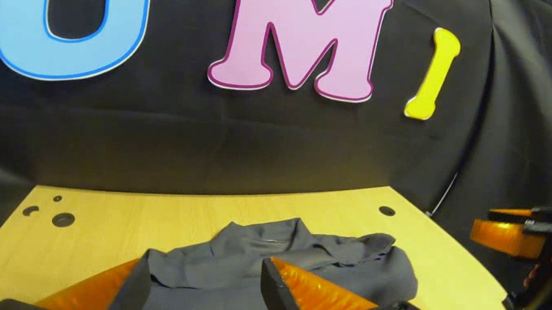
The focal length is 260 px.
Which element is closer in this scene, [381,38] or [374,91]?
[381,38]

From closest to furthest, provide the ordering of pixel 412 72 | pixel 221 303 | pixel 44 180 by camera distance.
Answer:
pixel 221 303 < pixel 44 180 < pixel 412 72

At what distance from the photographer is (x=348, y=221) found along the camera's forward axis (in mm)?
633

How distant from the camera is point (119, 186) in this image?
510 millimetres

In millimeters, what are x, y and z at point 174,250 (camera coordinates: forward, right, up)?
(430, -180, -208)

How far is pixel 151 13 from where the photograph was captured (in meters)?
0.306

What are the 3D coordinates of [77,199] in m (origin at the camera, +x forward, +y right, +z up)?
(0.467, -0.454, -0.126)

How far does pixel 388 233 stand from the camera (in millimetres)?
615

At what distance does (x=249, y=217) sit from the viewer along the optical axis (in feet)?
1.875

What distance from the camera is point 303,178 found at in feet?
2.183

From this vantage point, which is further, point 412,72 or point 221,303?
point 412,72

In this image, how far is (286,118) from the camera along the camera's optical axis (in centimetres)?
52.1

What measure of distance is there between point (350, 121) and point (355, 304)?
532 mm

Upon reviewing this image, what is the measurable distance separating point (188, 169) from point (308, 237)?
1.005 ft

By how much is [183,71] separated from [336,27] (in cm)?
29.9

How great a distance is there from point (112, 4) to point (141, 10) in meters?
0.049

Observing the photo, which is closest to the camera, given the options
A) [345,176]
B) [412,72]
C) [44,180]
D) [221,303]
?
[221,303]

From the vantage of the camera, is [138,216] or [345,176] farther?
[345,176]

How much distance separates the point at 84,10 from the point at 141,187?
0.443 metres

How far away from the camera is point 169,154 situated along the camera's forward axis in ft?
1.611

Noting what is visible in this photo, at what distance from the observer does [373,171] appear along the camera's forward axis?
2.471ft

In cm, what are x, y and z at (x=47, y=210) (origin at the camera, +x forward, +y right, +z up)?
(40.1, -49.9, -15.1)

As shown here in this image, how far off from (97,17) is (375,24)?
51.1 centimetres
